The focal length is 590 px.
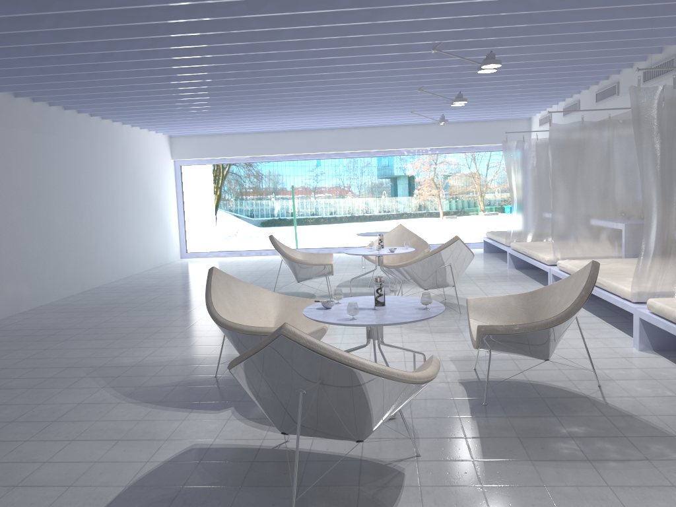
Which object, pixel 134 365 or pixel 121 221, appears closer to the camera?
pixel 134 365

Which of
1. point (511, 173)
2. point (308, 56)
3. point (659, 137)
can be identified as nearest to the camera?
point (659, 137)

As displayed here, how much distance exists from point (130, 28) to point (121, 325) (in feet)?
9.24

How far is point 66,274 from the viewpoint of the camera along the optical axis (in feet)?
25.3

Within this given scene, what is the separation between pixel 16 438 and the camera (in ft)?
10.1

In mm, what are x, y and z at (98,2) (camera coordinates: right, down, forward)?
(-1539, -1611, 3765)

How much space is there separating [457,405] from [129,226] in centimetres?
770

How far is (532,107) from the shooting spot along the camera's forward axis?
9.66m

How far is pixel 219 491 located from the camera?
2.43m

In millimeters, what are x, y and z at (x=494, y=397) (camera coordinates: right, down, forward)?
(900, 832, 3376)

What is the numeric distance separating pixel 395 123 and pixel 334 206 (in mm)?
3000

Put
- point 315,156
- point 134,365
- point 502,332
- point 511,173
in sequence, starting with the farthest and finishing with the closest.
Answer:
point 315,156
point 511,173
point 134,365
point 502,332

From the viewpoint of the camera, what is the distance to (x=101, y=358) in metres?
4.59

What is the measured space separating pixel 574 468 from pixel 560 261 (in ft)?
13.1

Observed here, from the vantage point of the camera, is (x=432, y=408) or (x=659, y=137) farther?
(x=659, y=137)

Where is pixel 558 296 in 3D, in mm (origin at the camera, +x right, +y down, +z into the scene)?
(1366, 268, 3623)

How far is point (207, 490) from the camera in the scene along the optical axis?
2.45 m

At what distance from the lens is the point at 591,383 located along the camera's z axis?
3541mm

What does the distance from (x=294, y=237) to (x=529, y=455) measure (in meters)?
11.0

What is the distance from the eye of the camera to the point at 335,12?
4334 millimetres

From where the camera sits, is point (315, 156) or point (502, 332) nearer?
point (502, 332)

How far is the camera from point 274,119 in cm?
966

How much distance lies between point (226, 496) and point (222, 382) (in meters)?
1.51
